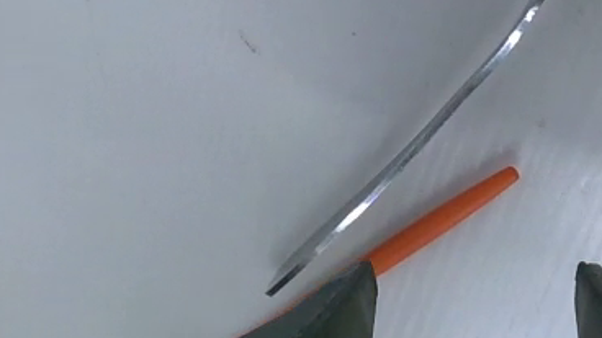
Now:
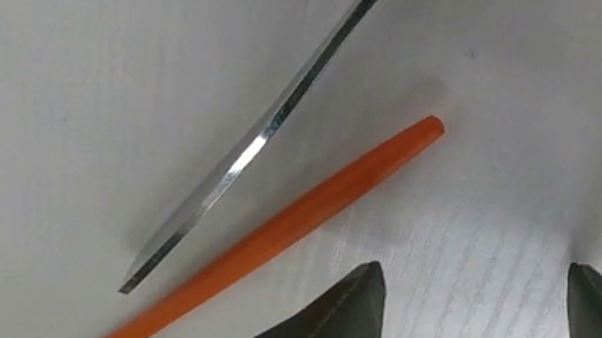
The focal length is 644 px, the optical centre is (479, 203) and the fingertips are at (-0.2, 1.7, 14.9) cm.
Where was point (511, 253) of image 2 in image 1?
[564, 276]
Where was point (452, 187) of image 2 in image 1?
[522, 220]
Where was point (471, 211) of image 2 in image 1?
[535, 240]
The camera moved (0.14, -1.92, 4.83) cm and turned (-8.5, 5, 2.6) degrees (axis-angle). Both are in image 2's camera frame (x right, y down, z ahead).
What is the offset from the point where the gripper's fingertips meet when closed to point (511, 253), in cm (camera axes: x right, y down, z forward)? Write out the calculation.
In image 1: (564, 276)
Lens distortion: small
Corrected for the turn = (564, 276) rotated by (8.5, -5, -2.6) degrees = (508, 177)
Shift in y = 177 - 253 = -76 px
Pixels from centre = 177 - 203 = -26 px
Depth = (focal length · move down - pixels from centre · move ahead) / shift = (644 · (-1.92) - (-26) · 4.83) / (-76) = (-1236.48 - (-125.58)) / (-76) = -1110.9 / (-76) = 14.6 cm
Right of the camera = (x - centre x) · depth / focal length = (511 - 479) · 14.6 / 644 = 0.7 cm
Down from the camera = (y - centre y) · depth / focal length = (253 - 203) · 14.6 / 644 = 1.1 cm
Offset = (right, down, depth) - fingertips = (0.7, 1.1, 14.6) - (-0.2, 1.7, 14.9) = (0.9, -0.6, -0.3) cm
Between the fingers? yes
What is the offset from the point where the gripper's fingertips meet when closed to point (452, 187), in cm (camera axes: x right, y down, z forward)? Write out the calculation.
In image 1: (522, 220)
Lens distortion: small
Corrected for the turn = (522, 220) rotated by (8.5, -5, -2.6) degrees = (464, 123)
Shift in y = 123 - 187 = -64 px
Pixels from centre = 123 - 203 = -80 px
Depth = (focal length · move down - pixels from centre · move ahead) / shift = (644 · (-1.92) - (-80) · 4.83) / (-64) = (-1236.48 - (-386.4)) / (-64) = -850.08 / (-64) = 13.3 cm
Right of the camera = (x - centre x) · depth / focal length = (452 - 479) · 13.3 / 644 = -0.6 cm
Down from the camera = (y - centre y) · depth / focal length = (187 - 203) · 13.3 / 644 = -0.3 cm
Offset = (right, down, depth) - fingertips = (-0.6, -0.3, 13.3) - (-0.2, 1.7, 14.9) = (-0.4, -2.0, -1.6) cm
Between the fingers? no
